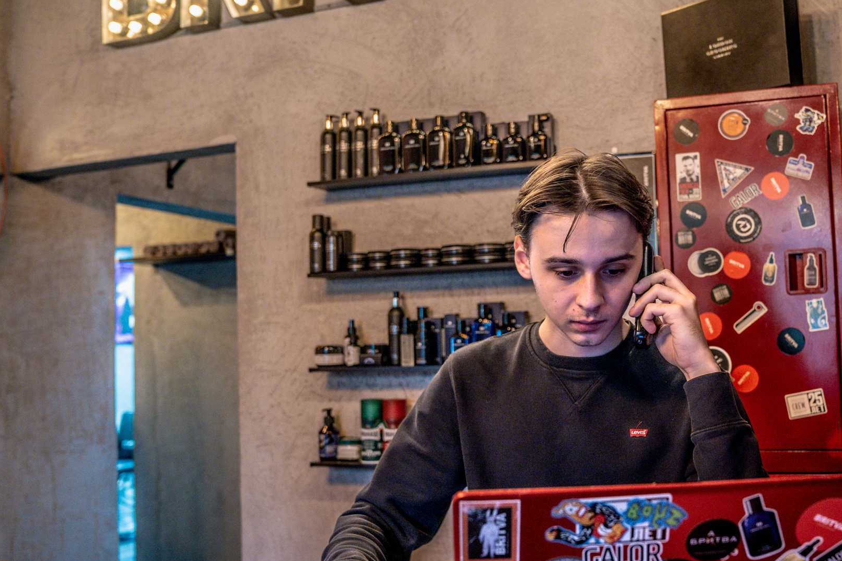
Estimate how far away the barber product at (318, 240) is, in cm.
253.1
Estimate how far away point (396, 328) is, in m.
2.413
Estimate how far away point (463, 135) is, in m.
2.367
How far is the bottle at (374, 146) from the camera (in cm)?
248.6
